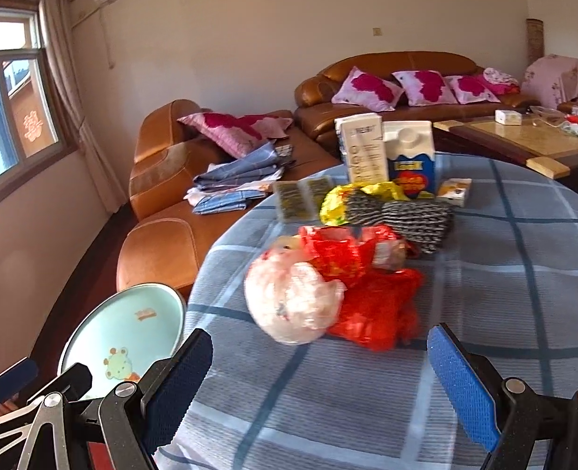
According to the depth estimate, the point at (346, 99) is 2.03 m from the camera.
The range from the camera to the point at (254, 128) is 1.79 m.
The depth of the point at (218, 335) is 0.26 m.
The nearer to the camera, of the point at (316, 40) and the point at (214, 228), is the point at (214, 228).
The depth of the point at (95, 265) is 1.90 m.
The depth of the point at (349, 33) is 2.27 m.
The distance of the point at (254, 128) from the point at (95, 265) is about 1.59 m.
